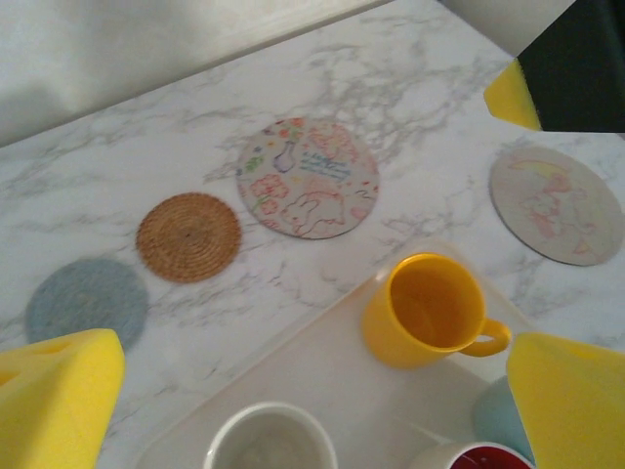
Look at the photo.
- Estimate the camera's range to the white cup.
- 12.6 inches
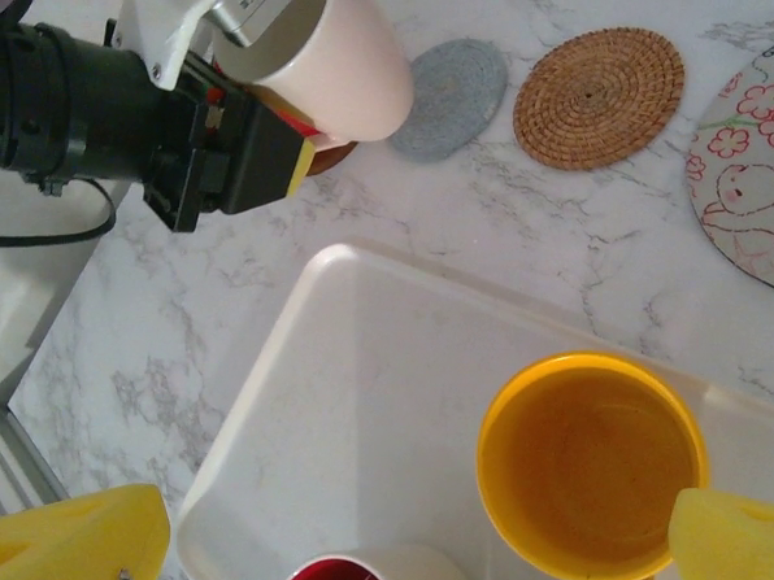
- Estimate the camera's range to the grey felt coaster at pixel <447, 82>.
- 15.8 inches
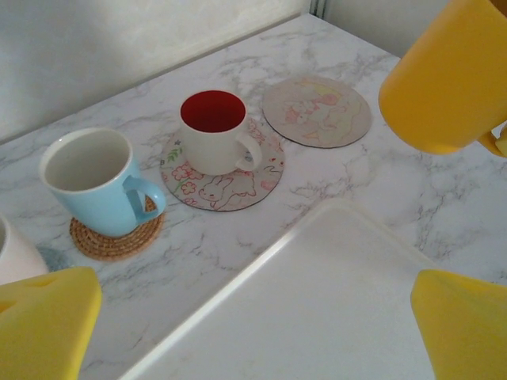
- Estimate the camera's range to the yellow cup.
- 7.4 inches
